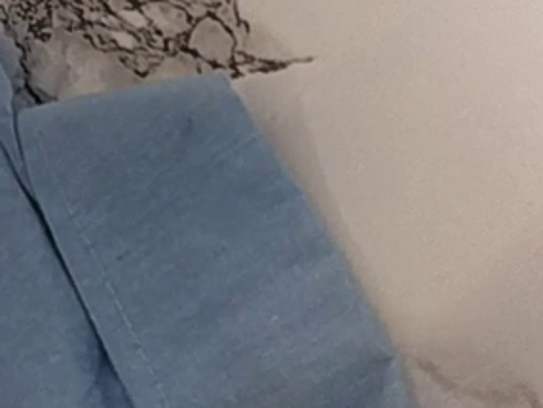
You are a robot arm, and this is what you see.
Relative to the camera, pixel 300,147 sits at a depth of 11.4 centimetres.
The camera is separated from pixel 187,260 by 10.5 centimetres.
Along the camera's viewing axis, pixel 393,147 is 10.7 centimetres out.
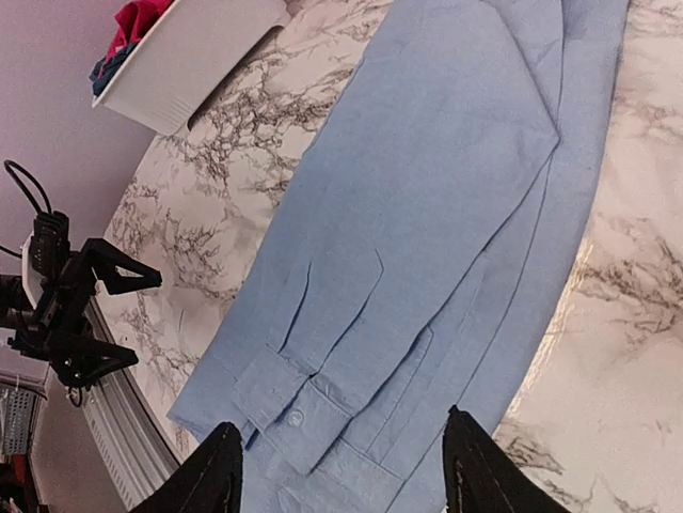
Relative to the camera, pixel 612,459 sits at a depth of 14.7 centimetres.
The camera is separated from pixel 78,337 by 25.8 centimetres.
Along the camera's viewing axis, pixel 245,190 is 41.5 centimetres out.
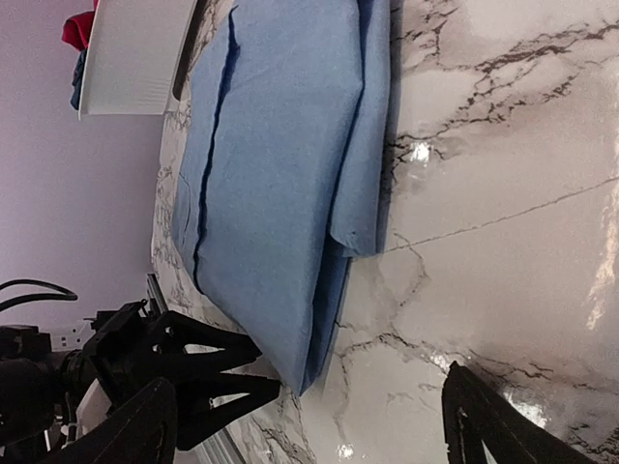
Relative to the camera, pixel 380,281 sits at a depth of 13.4 centimetres.
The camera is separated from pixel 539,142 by 7.9 centimetres.
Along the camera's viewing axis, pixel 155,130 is 72.2 centimetres out.
